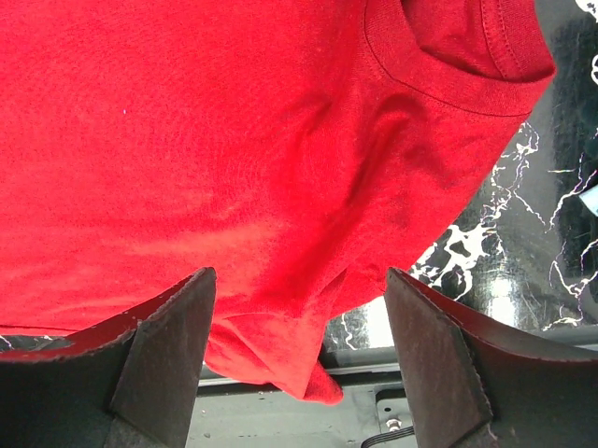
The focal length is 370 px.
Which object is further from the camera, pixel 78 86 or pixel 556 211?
pixel 556 211

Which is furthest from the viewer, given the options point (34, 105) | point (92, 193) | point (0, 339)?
point (0, 339)

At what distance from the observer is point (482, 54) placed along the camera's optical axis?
0.650 feet

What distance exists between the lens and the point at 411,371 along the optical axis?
11.3cm

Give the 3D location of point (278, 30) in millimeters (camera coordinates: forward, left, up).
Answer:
(202, 13, 110)

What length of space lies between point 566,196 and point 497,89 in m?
0.096

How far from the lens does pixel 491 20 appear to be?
0.191 m

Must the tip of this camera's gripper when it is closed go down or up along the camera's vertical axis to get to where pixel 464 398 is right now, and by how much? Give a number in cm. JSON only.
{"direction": "down", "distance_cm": 1.7}

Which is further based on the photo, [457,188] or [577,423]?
[457,188]

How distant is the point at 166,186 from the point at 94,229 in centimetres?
7.2

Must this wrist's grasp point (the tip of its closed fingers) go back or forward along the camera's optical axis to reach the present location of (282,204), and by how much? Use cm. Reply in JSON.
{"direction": "forward", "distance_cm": 10.1}

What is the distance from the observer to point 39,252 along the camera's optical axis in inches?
11.25

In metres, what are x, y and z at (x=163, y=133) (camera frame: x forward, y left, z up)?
(0.234, 0.090, 0.061)

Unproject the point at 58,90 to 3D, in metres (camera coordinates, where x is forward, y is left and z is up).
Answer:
(0.225, 0.152, 0.086)

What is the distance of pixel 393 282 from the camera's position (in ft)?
0.439

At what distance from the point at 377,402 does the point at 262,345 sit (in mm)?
132

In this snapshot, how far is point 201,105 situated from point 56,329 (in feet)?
0.823

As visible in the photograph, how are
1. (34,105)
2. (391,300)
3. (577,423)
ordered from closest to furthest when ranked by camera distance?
(577,423) → (391,300) → (34,105)

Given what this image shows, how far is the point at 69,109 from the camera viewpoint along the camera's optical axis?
23.1 centimetres

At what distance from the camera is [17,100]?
0.230 m

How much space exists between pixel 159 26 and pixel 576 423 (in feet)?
0.793

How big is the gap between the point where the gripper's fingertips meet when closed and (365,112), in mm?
105

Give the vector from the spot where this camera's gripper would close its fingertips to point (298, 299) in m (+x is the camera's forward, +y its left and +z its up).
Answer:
(0.096, 0.001, -0.028)

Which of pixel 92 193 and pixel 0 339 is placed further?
pixel 0 339

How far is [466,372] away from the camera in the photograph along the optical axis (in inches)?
2.97

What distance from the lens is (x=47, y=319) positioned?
0.319 meters

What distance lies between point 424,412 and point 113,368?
0.082 meters
